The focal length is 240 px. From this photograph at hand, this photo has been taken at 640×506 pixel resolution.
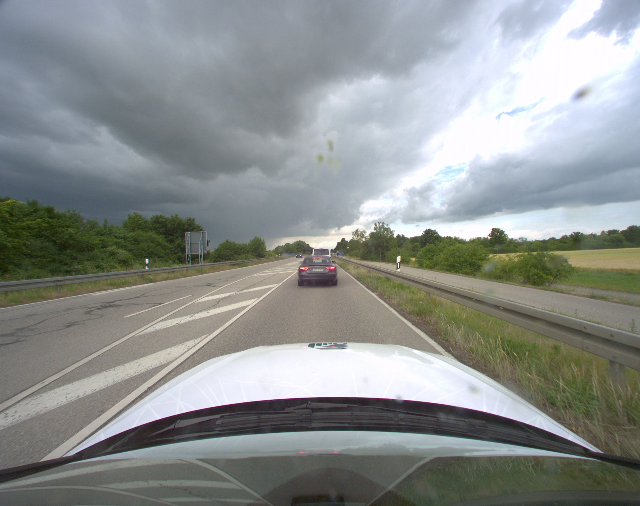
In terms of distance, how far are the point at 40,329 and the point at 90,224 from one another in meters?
26.9

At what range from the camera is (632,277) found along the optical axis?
15293mm

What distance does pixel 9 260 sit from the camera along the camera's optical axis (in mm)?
14392

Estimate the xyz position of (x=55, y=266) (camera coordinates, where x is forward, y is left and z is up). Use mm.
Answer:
(16428, 18435, -1042)

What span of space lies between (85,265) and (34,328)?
18.0 meters

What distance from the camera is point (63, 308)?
7068 millimetres

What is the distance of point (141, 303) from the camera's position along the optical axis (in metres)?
7.72

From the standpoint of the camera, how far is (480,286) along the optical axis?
10218 millimetres

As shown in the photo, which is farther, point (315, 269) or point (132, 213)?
point (132, 213)

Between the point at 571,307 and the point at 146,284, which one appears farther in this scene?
the point at 146,284

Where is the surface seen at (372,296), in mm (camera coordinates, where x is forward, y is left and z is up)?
(7976, -1606, -1486)

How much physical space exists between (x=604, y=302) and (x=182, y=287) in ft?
49.5

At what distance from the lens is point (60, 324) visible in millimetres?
5445

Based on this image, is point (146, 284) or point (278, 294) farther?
point (146, 284)

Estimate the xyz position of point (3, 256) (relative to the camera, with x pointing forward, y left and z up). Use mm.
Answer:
(13219, 17732, -272)

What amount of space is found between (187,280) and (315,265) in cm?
899

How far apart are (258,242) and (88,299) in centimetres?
4214

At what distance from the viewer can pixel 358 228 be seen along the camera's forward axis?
173ft

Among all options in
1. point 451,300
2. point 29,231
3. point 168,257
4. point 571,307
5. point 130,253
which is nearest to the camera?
point 451,300

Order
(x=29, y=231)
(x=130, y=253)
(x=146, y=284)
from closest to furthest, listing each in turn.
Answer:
(x=146, y=284) → (x=29, y=231) → (x=130, y=253)

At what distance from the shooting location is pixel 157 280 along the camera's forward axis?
44.6ft

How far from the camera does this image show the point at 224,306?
22.7ft

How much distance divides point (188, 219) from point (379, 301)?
38243 millimetres
